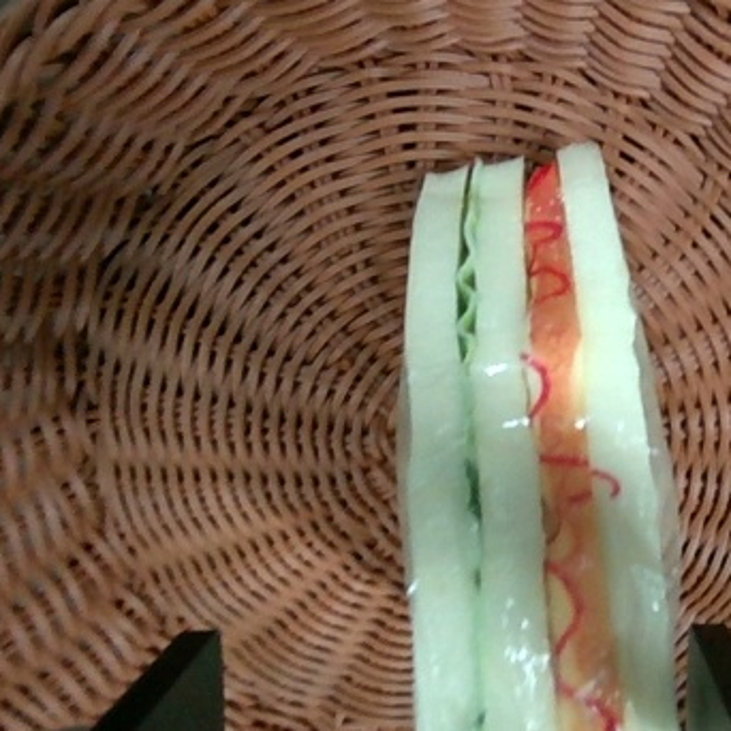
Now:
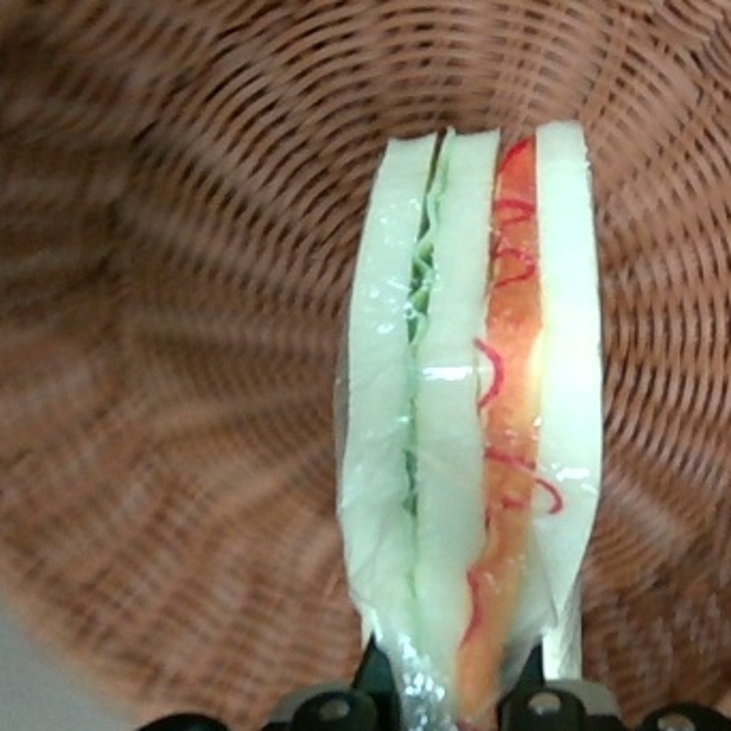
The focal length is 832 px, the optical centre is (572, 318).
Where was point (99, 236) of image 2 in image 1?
[67, 367]
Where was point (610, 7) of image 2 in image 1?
[603, 94]
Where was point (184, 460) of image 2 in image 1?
[168, 603]
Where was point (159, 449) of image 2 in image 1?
[139, 594]
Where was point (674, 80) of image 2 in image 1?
[675, 165]
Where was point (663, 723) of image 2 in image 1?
on the gripper
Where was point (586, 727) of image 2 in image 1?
on the gripper
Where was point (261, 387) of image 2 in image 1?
[253, 515]
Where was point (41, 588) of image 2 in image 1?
out of view
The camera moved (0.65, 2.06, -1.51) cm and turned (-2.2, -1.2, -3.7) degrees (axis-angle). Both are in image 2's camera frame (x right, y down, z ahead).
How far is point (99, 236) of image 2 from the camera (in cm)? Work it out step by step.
In image 1: (67, 367)
Lens distortion: small
Without the rotation = (67, 367) rotated by (2.2, 1.2, 3.7) degrees = (90, 303)
Shift in y = 303 - 236 = 67 px
Pixels from centre = 303 - 318 = -15 px
Depth = (focal length × move down - pixels from centre × move ahead) / shift = (832 × 2.06 - (-15) × (-1.51)) / 67 = (1713.92 - 22.65) / 67 = 1691.27 / 67 = 25.2 cm
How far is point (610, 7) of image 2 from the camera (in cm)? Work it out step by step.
In image 1: (603, 94)
Lens distortion: small
Without the rotation = (603, 94) rotated by (2.2, 1.2, 3.7) degrees = (637, 62)
Shift in y = 62 - 7 = 55 px
Pixels from centre = 62 - 318 = -256 px
Depth = (focal length × move down - pixels from centre × move ahead) / shift = (832 × 2.06 - (-256) × (-1.51)) / 55 = (1713.92 - 386.56) / 55 = 1327.36 / 55 = 24.1 cm
